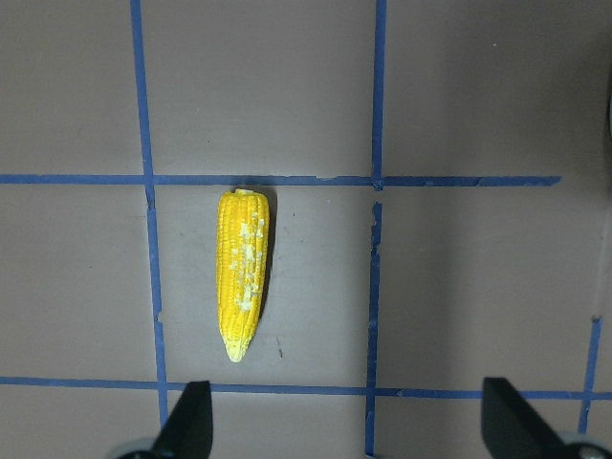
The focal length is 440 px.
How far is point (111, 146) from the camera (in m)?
0.46
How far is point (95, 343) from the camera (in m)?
0.51
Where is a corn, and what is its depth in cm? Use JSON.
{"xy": [243, 222], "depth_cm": 42.8}
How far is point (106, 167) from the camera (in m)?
0.47
